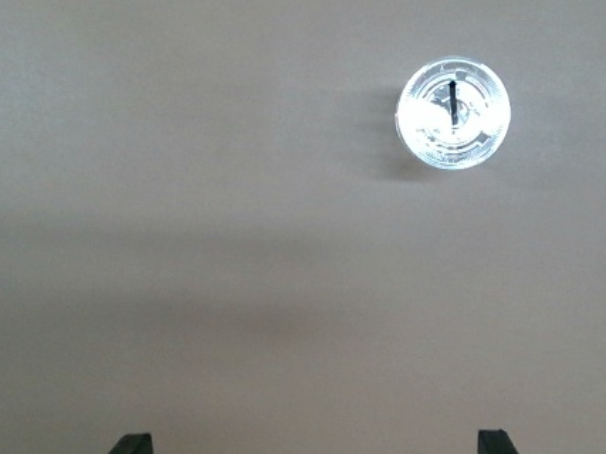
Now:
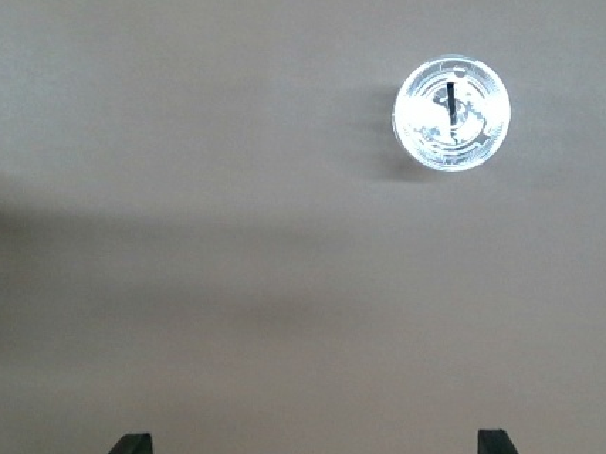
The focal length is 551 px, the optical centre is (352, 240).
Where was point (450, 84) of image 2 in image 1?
[452, 84]
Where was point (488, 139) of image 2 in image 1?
[489, 138]
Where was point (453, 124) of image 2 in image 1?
[454, 123]
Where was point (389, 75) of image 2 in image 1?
[392, 77]
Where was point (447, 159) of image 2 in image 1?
[449, 158]
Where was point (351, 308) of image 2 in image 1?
[353, 306]
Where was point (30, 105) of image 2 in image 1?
[40, 105]
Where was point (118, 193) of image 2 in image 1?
[125, 191]
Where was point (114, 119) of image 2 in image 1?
[122, 119]
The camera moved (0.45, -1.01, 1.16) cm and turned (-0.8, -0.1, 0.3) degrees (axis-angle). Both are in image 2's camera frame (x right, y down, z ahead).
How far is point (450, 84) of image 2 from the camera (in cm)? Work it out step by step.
Same point in image 1: (452, 84)
Lens distortion: small
Corrected for the turn = (452, 84) rotated by (0.8, 0.1, -0.3) degrees = (453, 75)
Disparity in y = 75 - 84 = -9 px, too small to triangulate
Depth ≈ 41.3 cm
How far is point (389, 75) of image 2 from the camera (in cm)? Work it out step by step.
Same point in image 1: (392, 77)
Lens distortion: small
Corrected for the turn = (392, 77) rotated by (0.8, 0.1, -0.3) degrees = (392, 68)
Disparity in y = 68 - 75 = -7 px, too small to triangulate
Depth ≈ 59.8 cm
